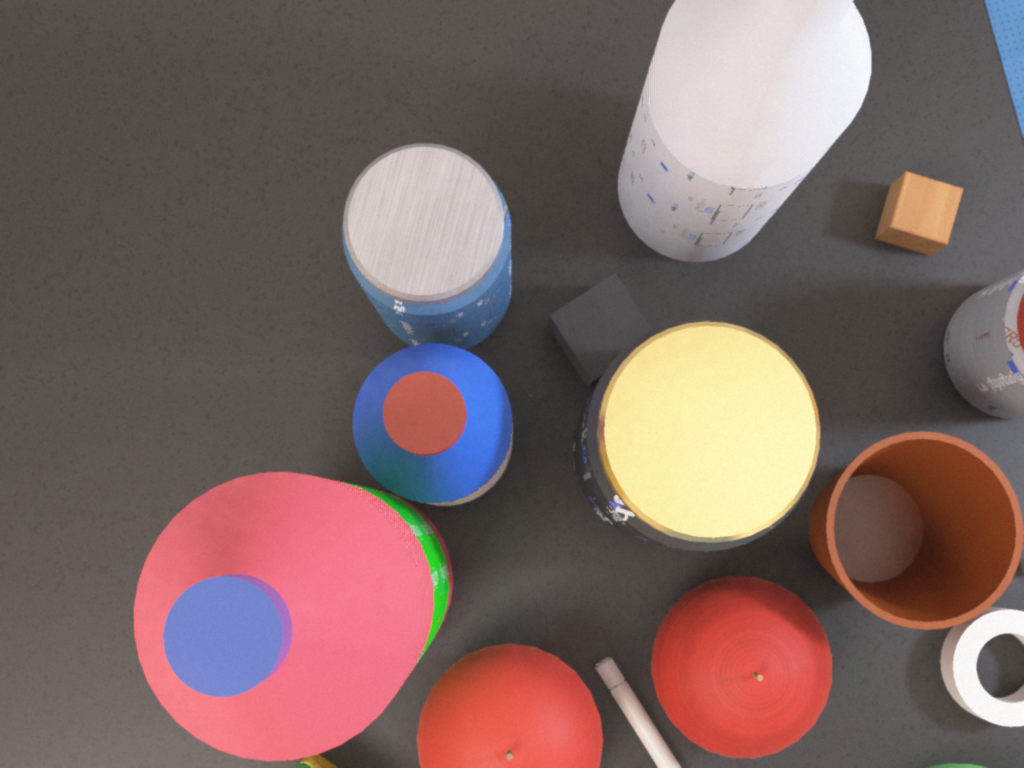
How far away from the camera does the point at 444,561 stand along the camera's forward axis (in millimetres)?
603

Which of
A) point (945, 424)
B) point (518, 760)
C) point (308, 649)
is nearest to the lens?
point (308, 649)

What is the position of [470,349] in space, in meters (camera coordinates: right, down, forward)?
(-0.020, -0.017, 0.665)

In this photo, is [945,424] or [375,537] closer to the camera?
[375,537]

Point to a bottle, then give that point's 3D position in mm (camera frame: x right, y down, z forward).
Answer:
(434,425), at (-28, 15, 496)

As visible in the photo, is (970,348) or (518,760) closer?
(518,760)

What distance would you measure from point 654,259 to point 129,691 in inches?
12.79

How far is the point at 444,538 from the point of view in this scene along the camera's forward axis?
0.656 meters

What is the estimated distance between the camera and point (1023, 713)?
2.063 feet

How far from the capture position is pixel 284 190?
2.207ft

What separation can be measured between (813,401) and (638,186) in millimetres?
143

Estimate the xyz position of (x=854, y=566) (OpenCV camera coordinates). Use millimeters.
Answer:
(162, 86, 650)

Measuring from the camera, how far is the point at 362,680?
0.401m

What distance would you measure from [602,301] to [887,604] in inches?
7.22

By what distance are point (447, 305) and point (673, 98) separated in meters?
0.119

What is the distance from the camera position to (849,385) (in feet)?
2.174

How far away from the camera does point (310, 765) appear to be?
61.7 cm

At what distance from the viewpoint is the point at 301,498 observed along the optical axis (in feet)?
1.353
